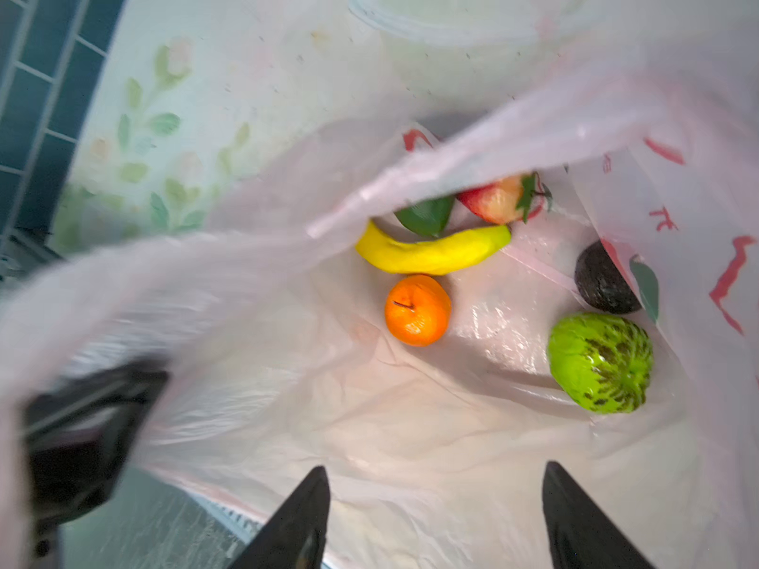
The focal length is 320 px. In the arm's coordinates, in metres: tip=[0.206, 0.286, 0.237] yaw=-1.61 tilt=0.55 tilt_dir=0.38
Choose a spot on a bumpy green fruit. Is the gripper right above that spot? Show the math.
Bumpy green fruit: at (602, 362)
Where the gripper would land: (481, 357)
Gap right in the picture ≈ 0.089 m
Gap up in the picture ≈ 0.010 m
Picture right, in the arm's axes = (cos(yaw), sin(yaw)) = (cos(-1.61), sin(-1.61)) = (-0.039, -0.999)
Picture up, in the arm's axes = (-sin(yaw), cos(yaw)) = (0.999, -0.039)
Move = gap right × picture right + gap up × picture up = 0.089 × (-0.039, -0.999) + 0.010 × (0.999, -0.039) = (0.007, -0.089) m
Goal = tip + move = (0.206, 0.286) + (0.007, -0.089) = (0.213, 0.197) m
Length of the move = √(0.007² + (-0.089)²) = 0.089 m
Lined up (within 0.02 m)? 0.089 ≥ 0.02, so no
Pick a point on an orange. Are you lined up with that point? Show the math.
Orange: at (417, 311)
Where the gripper would land: (481, 357)
Gap right in the picture ≈ -0.052 m
Gap up in the picture ≈ 0.041 m
Picture right, in the arm's axes = (cos(yaw), sin(yaw)) = (cos(-1.61), sin(-1.61)) = (-0.039, -0.999)
Picture up, in the arm's axes = (-sin(yaw), cos(yaw)) = (0.999, -0.039)
Move = gap right × picture right + gap up × picture up = -0.052 × (-0.039, -0.999) + 0.041 × (0.999, -0.039) = (0.043, 0.050) m
Goal = tip + move = (0.206, 0.286) + (0.043, 0.050) = (0.249, 0.336) m
Length of the move = √(0.043² + 0.050²) = 0.066 m
Lined up (within 0.02 m)? 0.066 ≥ 0.02, so no
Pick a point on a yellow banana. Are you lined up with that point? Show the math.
Yellow banana: at (431, 254)
Where the gripper would land: (481, 357)
Gap right in the picture ≈ -0.043 m
Gap up in the picture ≈ 0.089 m
Picture right, in the arm's axes = (cos(yaw), sin(yaw)) = (cos(-1.61), sin(-1.61)) = (-0.039, -0.999)
Picture up, in the arm's axes = (-sin(yaw), cos(yaw)) = (0.999, -0.039)
Move = gap right × picture right + gap up × picture up = -0.043 × (-0.039, -0.999) + 0.089 × (0.999, -0.039) = (0.091, 0.039) m
Goal = tip + move = (0.206, 0.286) + (0.091, 0.039) = (0.297, 0.325) m
Length of the move = √(0.091² + 0.039²) = 0.099 m
Lined up (within 0.02 m)? 0.099 ≥ 0.02, so no
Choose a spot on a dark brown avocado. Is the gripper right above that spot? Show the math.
Dark brown avocado: at (602, 286)
Where the gripper would land: (481, 357)
Gap right in the picture ≈ 0.097 m
Gap up in the picture ≈ 0.062 m
Picture right, in the arm's axes = (cos(yaw), sin(yaw)) = (cos(-1.61), sin(-1.61)) = (-0.039, -0.999)
Picture up, in the arm's axes = (-sin(yaw), cos(yaw)) = (0.999, -0.039)
Move = gap right × picture right + gap up × picture up = 0.097 × (-0.039, -0.999) + 0.062 × (0.999, -0.039) = (0.058, -0.099) m
Goal = tip + move = (0.206, 0.286) + (0.058, -0.099) = (0.264, 0.187) m
Length of the move = √(0.058² + (-0.099)²) = 0.115 m
Lined up (within 0.02 m)? 0.115 ≥ 0.02, so no
